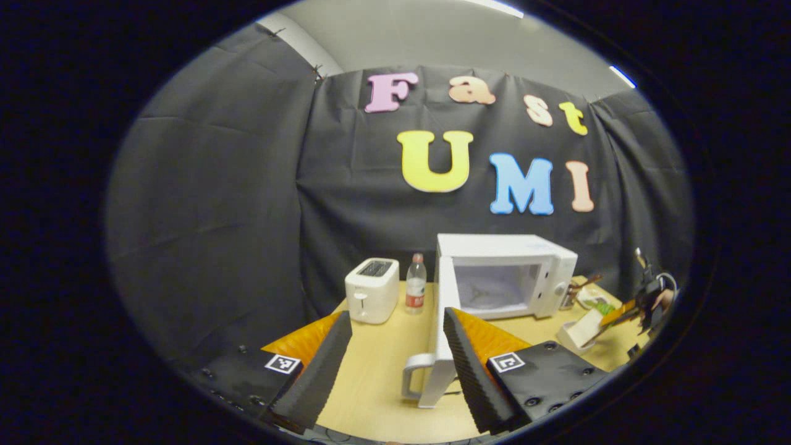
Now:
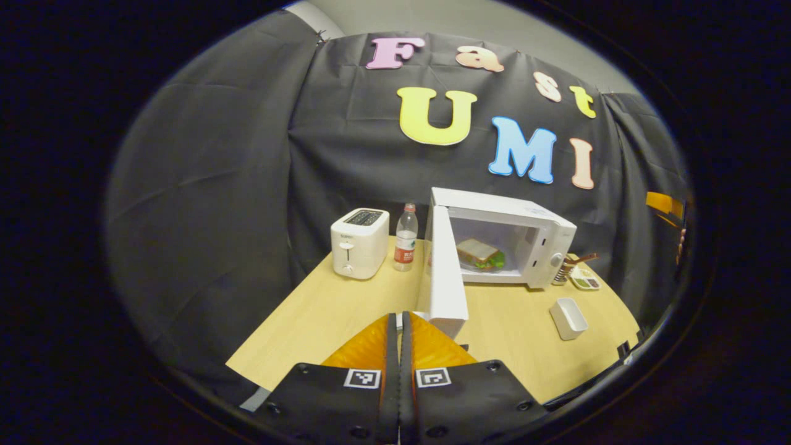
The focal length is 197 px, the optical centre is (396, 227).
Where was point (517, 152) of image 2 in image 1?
[516, 188]
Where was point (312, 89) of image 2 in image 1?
[315, 136]
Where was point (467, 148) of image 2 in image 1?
[468, 190]
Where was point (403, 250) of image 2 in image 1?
[414, 296]
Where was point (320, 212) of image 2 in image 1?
[331, 260]
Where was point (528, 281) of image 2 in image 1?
[535, 311]
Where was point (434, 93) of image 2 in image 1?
[432, 136]
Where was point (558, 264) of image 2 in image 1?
[562, 292]
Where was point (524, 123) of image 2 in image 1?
[520, 156]
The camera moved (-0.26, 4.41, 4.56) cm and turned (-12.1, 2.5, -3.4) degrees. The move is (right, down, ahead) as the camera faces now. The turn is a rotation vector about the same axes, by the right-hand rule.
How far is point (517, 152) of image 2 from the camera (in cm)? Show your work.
Match in image 1: (516, 188)
Lens distortion: too large to triangulate
Estimated depth ~ 73.9 cm
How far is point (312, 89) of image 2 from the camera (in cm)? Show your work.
Match in image 1: (315, 136)
Lens distortion: too large to triangulate
Estimated depth ~ 66.3 cm
